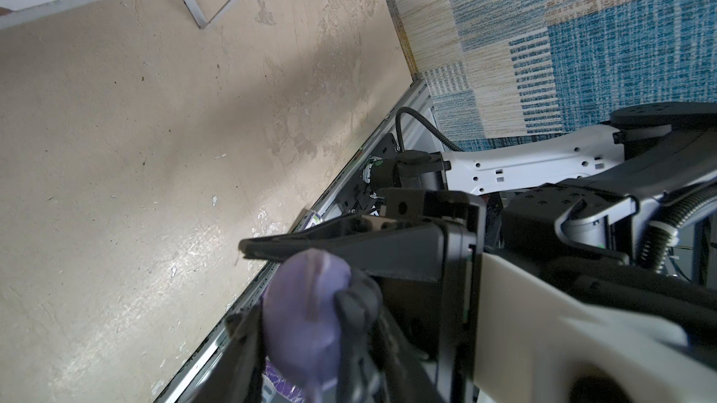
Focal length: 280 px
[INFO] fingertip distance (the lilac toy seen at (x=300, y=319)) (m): 0.020
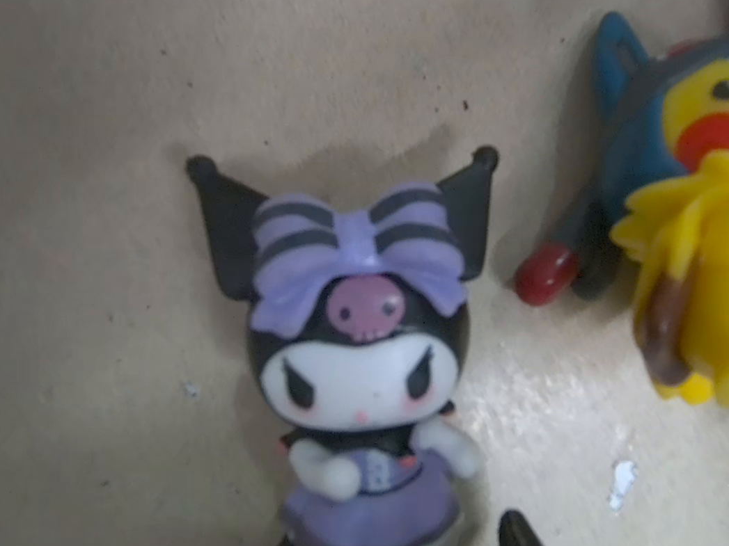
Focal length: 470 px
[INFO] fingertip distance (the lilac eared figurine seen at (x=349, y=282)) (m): 0.057
